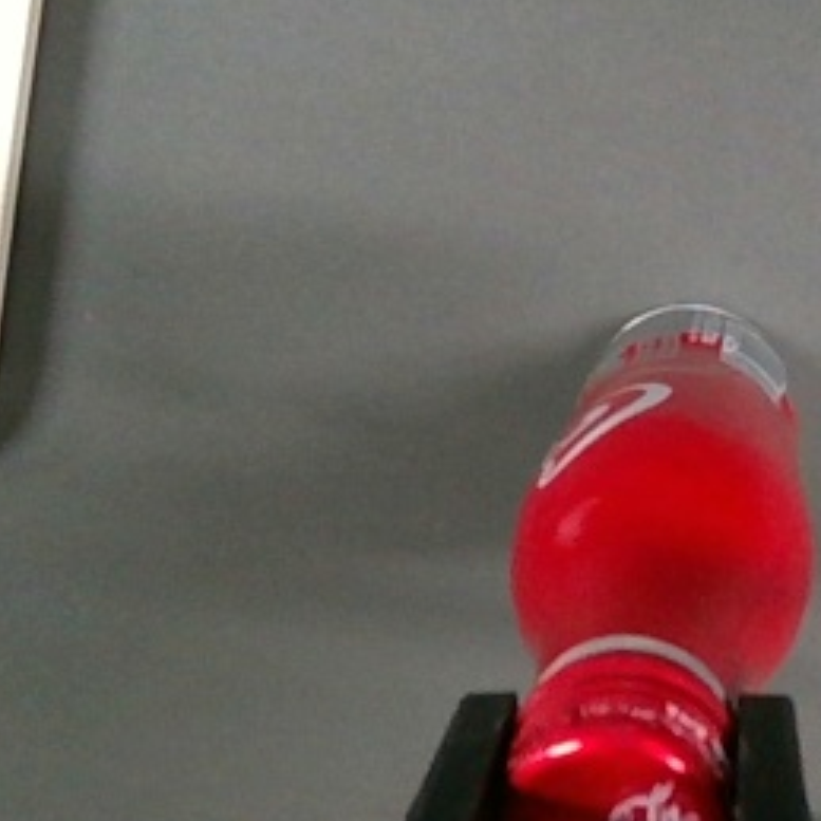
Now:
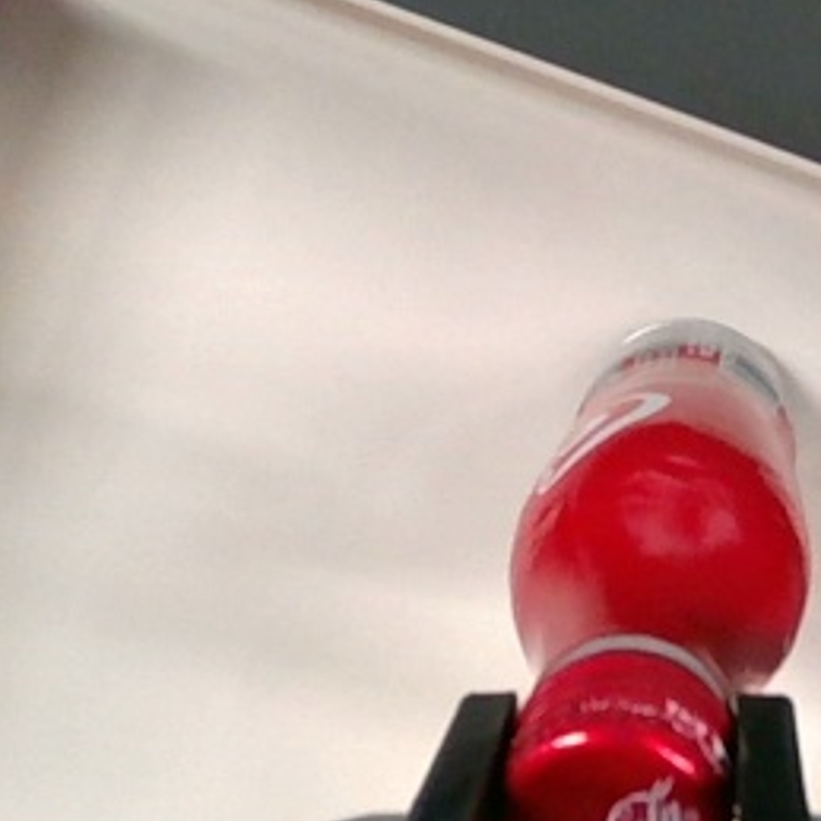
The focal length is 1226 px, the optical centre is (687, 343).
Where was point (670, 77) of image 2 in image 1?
out of view
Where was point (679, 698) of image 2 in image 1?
moved
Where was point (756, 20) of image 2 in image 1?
out of view
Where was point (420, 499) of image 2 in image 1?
out of view
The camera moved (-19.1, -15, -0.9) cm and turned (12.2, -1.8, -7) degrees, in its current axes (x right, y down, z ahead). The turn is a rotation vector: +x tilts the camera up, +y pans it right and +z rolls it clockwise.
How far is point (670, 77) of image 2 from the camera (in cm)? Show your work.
Match in image 1: out of view, so can't triangulate
Estimated depth ≈ 32.1 cm
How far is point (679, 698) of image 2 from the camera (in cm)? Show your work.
Match in image 1: it moved, so can't triangulate
Estimated depth ≈ 14.0 cm
